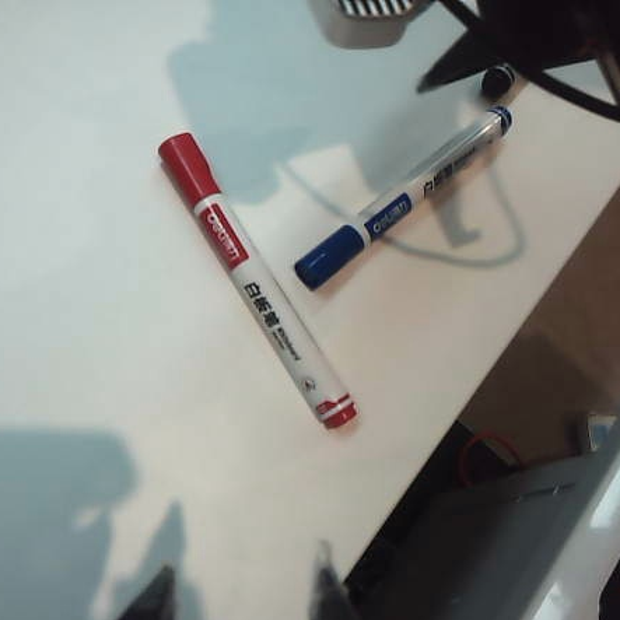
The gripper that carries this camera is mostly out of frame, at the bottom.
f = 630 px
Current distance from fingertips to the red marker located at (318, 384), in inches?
6.8 in.

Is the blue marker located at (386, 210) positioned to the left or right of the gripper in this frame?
Pretty sure it's right.

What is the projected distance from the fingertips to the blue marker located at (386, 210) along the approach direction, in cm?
Roughly 22.0 cm ahead of the tips.

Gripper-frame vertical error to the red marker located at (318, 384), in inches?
Move 2.6 in down.

